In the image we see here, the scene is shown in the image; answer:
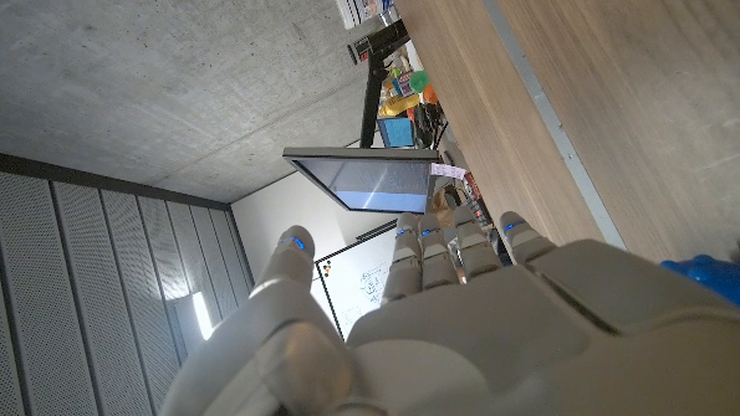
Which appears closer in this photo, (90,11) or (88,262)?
(90,11)

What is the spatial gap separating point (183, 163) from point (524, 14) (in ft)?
6.421

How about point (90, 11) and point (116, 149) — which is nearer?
point (90, 11)

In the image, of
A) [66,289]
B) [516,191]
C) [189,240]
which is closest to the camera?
[516,191]

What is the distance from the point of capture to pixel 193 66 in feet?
3.769

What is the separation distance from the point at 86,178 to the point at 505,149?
76.70 inches

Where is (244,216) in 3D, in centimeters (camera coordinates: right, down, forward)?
(-112.5, 7.5, 247.6)

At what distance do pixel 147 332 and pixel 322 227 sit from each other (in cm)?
130.6

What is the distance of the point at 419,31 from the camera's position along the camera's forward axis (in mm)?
484

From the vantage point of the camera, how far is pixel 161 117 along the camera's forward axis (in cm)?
132.0

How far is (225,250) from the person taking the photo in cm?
221.3

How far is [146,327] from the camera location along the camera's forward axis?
4.555 ft

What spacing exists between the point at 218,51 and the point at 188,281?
1.300 m

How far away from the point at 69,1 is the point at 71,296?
102.6 cm

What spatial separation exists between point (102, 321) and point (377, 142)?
1940mm

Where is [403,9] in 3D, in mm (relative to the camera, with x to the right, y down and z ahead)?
(62, -336, 516)

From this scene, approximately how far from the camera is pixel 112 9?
86.5cm

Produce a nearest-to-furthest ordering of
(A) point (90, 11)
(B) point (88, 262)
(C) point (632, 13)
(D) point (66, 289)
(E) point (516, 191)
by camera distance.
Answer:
1. (C) point (632, 13)
2. (E) point (516, 191)
3. (A) point (90, 11)
4. (D) point (66, 289)
5. (B) point (88, 262)

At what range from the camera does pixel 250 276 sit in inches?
93.24

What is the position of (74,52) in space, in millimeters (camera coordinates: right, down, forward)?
(-975, -469, 929)

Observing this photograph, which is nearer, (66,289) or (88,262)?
(66,289)

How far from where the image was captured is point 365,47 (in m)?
1.142

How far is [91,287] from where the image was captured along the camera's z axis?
1.238m
